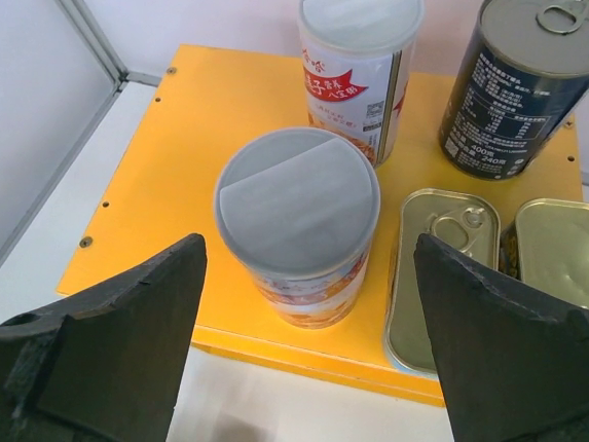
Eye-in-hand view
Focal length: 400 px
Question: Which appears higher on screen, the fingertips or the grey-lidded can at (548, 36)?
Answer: the grey-lidded can at (548, 36)

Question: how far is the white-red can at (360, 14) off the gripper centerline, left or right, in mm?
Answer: right 26 millimetres

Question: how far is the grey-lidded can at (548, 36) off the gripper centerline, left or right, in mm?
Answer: right 129 millimetres

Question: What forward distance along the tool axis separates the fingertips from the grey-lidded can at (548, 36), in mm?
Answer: 120 millimetres

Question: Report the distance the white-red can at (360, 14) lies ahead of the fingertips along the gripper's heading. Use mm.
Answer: 120 millimetres

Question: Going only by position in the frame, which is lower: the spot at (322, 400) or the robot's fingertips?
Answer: the spot at (322, 400)

